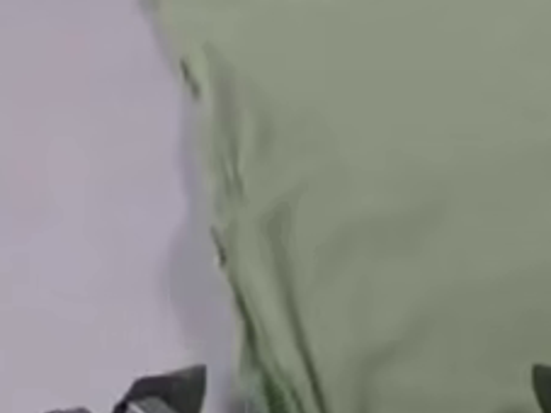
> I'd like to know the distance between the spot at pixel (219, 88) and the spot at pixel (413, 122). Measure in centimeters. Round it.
Roughly 10 cm.
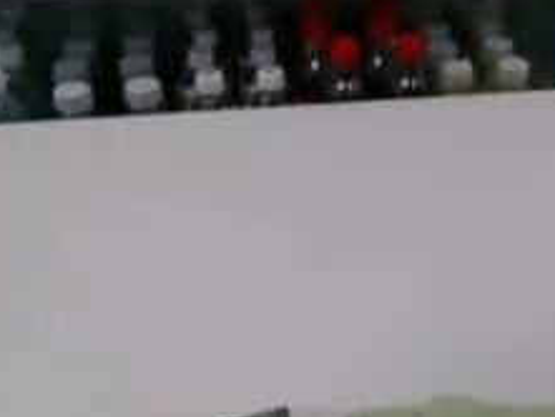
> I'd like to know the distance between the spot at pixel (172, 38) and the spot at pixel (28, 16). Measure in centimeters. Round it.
Roughly 17 cm.
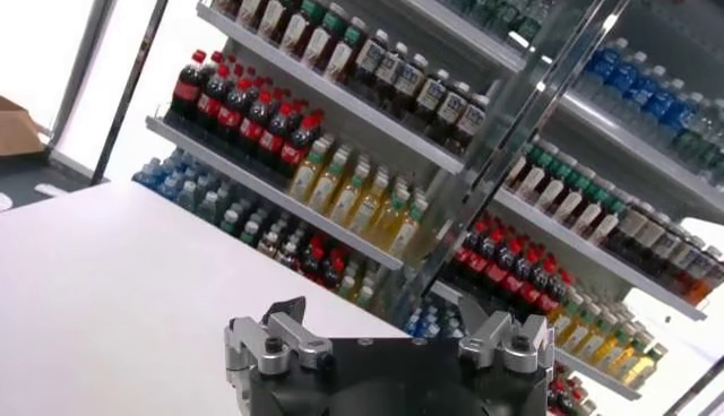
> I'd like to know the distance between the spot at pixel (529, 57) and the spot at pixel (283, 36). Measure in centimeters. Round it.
Roughly 71 cm.
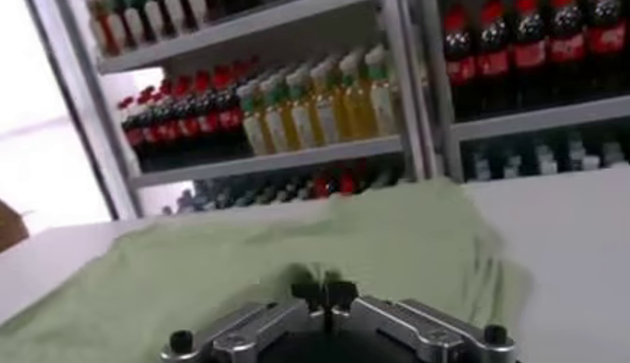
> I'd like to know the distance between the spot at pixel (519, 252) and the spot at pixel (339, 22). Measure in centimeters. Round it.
Roughly 115 cm.
